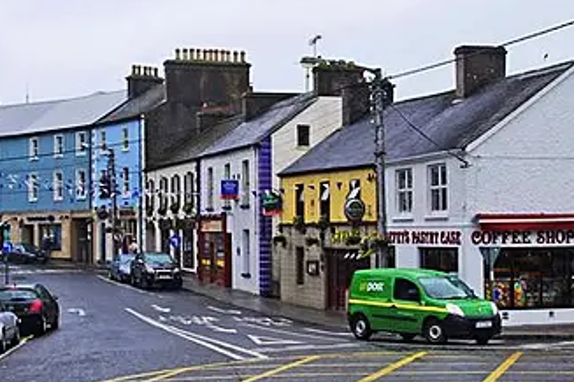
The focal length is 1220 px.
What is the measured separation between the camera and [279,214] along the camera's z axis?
165 feet

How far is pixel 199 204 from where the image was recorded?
61977mm

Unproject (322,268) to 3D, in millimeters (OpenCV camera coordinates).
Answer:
(1295, 2892, 45112)

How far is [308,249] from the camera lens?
4662 cm

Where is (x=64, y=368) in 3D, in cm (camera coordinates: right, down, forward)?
(-463, 370, 2506)

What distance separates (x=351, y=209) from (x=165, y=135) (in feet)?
109

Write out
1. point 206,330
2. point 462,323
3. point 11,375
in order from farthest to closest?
point 206,330 > point 462,323 > point 11,375

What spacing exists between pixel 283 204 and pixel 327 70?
7142mm

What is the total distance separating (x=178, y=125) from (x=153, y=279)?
18.0 metres

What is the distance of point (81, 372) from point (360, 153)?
2081cm

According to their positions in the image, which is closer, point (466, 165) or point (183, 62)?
point (466, 165)

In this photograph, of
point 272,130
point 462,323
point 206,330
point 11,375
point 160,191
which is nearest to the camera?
point 11,375

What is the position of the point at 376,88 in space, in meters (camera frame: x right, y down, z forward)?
(2.59, -2.98, 35.49)

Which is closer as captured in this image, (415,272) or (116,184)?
(415,272)

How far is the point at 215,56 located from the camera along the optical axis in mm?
71463

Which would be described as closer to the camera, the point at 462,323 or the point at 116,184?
the point at 462,323

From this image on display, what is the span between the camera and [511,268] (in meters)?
35.4

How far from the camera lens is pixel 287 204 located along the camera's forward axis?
49.7m

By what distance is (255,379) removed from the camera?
71.2ft

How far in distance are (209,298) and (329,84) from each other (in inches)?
424

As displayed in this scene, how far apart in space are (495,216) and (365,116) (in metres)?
15.9

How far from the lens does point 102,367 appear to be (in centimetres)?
2510

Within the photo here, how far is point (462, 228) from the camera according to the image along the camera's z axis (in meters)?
35.3
